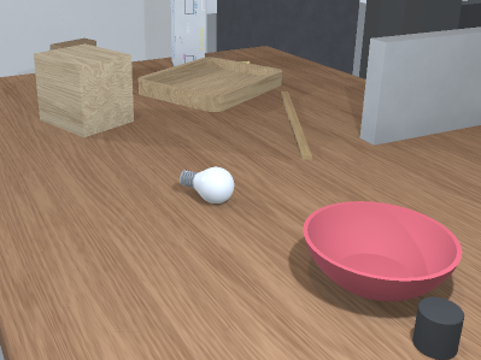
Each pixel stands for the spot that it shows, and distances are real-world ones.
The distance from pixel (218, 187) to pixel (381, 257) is 13.7 cm.
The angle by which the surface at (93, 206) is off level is 0 deg.
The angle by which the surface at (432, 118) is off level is 90 deg.
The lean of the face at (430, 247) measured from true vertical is 32 deg.
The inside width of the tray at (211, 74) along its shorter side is 12.6 cm.
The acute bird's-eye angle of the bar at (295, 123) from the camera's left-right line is 88 deg.
